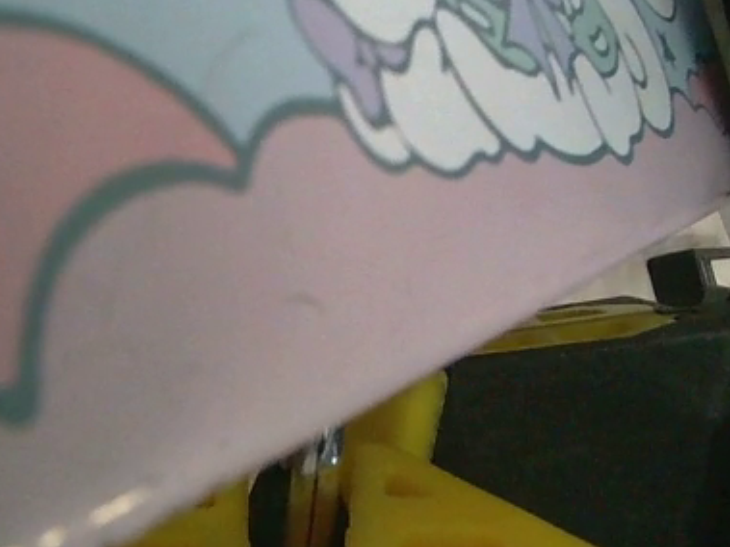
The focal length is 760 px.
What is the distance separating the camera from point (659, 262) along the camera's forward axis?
323 millimetres

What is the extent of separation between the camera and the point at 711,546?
0.099 metres

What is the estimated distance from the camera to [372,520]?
77 mm

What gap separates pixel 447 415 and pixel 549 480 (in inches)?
0.54

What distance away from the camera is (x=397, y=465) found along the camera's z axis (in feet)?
0.293

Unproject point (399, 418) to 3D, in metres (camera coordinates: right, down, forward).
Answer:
(0.004, 0.017, 0.094)

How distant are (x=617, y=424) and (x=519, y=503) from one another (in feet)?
0.049

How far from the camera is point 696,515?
97mm

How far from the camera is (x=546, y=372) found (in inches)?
3.64

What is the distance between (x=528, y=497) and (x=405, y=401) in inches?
0.72

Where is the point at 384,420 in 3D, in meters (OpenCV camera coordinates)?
(0.002, 0.018, 0.095)

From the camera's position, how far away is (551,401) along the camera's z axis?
0.093m

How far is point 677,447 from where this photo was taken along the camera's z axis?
9.5cm

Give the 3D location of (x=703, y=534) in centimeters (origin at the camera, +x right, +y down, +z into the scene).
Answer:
(4.1, 3.1, 9.9)

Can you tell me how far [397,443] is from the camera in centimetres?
9.4
